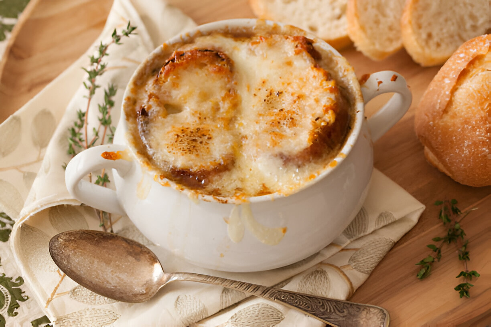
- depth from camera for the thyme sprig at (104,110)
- approx. 397 millimetres
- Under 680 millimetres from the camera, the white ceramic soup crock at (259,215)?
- yes
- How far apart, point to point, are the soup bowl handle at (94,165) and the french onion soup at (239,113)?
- approx. 72 millimetres
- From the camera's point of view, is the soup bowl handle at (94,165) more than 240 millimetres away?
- yes
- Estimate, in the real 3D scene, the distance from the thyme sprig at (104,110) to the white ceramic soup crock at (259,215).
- approx. 130 millimetres
